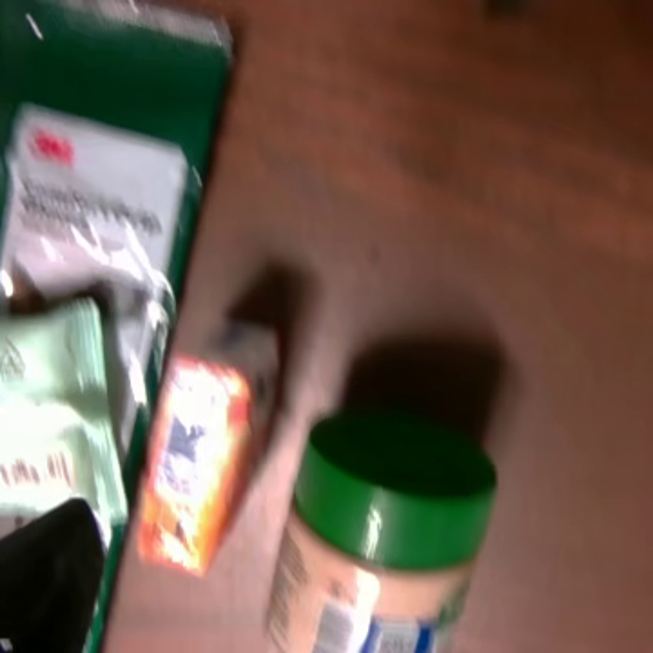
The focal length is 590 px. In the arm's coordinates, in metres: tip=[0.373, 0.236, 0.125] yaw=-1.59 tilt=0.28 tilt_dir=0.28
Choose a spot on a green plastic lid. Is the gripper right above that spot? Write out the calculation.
Green plastic lid: pixel (396, 479)
Going straight down, the gripper lands at: (408, 359)
Gap right in the image ≈ -0.002 m
Gap up in the image ≈ -0.026 m
Image right, in the arm's axes = (cos(yaw), sin(yaw)) = (cos(-1.59), sin(-1.59)) = (-0.019, -1.000)
Image up, in the arm's axes = (-sin(yaw), cos(yaw)) = (1.000, -0.019)
Move = gap right × image right + gap up × image up = -0.002 × (-0.019, -1.000) + (-0.026) × (1.000, -0.019) = (-0.026, 0.002) m
Target = tip + move = (0.373, 0.236) + (-0.026, 0.002) = (0.347, 0.238) m
Length of the move = √((-0.026)² + 0.002²) = 0.026 m
Lined up (within 0.02 m)? 0.026 ≥ 0.02, so no
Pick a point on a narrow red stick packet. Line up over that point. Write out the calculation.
Narrow red stick packet: pixel (207, 438)
Going straight down, the gripper lands at: (408, 359)
Gap right in the image ≈ -0.061 m
Gap up in the image ≈ -0.016 m
Image right, in the arm's axes = (cos(yaw), sin(yaw)) = (cos(-1.59), sin(-1.59)) = (-0.019, -1.000)
Image up, in the arm's axes = (-sin(yaw), cos(yaw)) = (1.000, -0.019)
Move = gap right × image right + gap up × image up = -0.061 × (-0.019, -1.000) + (-0.016) × (1.000, -0.019) = (-0.015, 0.061) m
Target = tip + move = (0.373, 0.236) + (-0.015, 0.061) = (0.358, 0.297) m
Length of the move = √((-0.015)² + 0.061²) = 0.063 m
Lined up before moving (within 0.02 m)? 0.063 ≥ 0.02, so no
